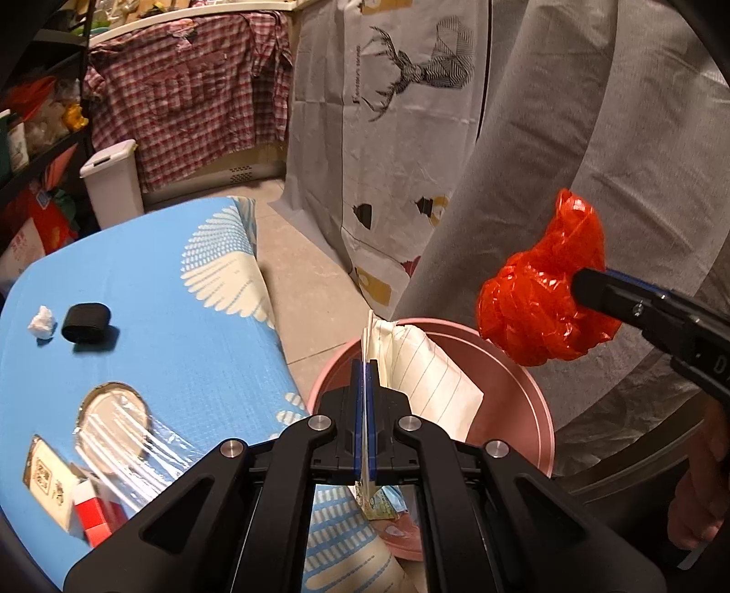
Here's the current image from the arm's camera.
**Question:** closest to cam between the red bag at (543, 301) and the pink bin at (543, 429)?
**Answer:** That's the red bag.

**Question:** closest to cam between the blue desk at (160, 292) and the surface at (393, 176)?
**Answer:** That's the blue desk at (160, 292).

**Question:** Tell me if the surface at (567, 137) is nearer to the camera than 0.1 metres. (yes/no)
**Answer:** no

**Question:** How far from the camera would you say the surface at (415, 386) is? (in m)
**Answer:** Maybe 0.115 metres.

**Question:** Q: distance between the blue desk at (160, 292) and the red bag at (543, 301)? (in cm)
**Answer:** roughly 31.8 centimetres

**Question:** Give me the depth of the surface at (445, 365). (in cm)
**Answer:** The camera is 12.0 centimetres from the surface at (445, 365).

